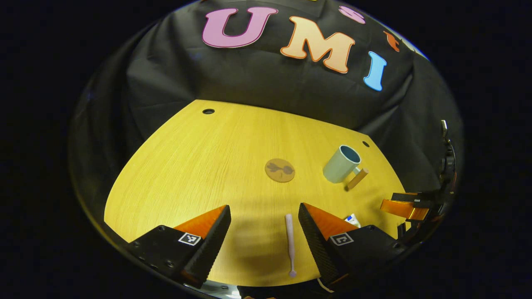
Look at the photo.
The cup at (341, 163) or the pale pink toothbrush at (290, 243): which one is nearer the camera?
The pale pink toothbrush, by the look of it.
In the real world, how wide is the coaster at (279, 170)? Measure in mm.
It's about 80mm across.
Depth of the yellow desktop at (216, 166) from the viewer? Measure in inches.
About 12.3in from the camera.
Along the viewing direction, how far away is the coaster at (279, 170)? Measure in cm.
Around 33.9cm.
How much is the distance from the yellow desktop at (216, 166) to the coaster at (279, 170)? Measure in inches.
That's roughly 6.4in.
